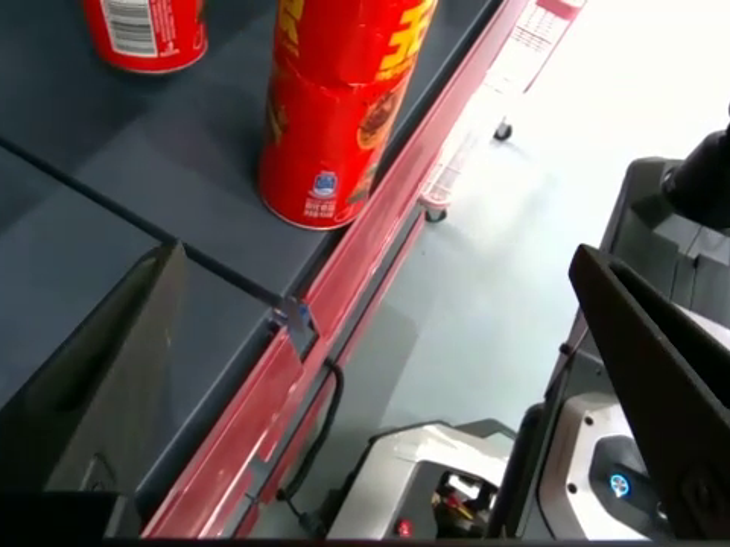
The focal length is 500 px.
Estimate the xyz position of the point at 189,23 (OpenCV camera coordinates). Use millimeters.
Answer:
(-99, -141, 281)

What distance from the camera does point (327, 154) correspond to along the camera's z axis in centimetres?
24.1

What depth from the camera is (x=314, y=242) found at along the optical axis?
28.3cm

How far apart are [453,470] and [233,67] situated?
876 mm

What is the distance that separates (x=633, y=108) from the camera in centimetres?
202.9

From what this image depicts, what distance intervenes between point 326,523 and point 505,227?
3.427 ft

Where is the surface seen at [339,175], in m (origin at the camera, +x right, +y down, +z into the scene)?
(-0.013, -0.049, 0.255)

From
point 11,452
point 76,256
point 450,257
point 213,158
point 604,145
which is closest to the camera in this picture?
point 11,452

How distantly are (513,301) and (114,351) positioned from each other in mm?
1465

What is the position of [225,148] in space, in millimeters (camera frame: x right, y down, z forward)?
(-85, -76, 303)

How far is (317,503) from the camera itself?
104.3 cm

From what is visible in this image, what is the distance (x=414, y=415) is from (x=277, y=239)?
1.011 meters

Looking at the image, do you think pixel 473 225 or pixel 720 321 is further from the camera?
pixel 473 225

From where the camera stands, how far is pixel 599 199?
1775 millimetres

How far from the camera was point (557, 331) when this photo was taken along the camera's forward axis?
1.447m

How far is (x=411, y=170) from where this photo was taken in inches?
13.99

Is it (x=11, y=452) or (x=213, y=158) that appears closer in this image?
(x=11, y=452)

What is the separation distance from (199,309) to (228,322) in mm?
16

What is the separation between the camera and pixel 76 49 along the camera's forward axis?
31.5cm

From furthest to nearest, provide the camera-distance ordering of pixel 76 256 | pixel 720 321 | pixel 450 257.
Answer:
1. pixel 450 257
2. pixel 720 321
3. pixel 76 256

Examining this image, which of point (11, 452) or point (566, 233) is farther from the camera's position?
point (566, 233)

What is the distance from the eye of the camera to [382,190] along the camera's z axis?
314 mm

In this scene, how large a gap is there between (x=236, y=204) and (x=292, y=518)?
0.891 metres
